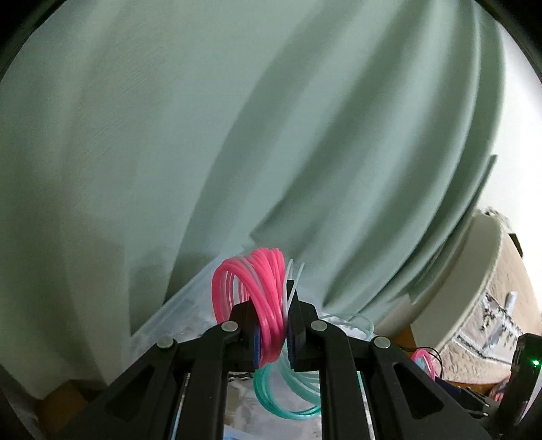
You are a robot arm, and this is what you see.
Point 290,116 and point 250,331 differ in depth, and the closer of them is point 250,331.
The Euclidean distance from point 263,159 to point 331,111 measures 195 millimeters.
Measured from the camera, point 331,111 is 392 millimeters away.
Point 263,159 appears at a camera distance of 400 millimeters.
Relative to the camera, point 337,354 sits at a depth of 62 millimeters.
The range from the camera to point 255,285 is 97 millimeters.
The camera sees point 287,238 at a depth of 533 millimeters.
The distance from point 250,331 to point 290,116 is 395 millimeters.
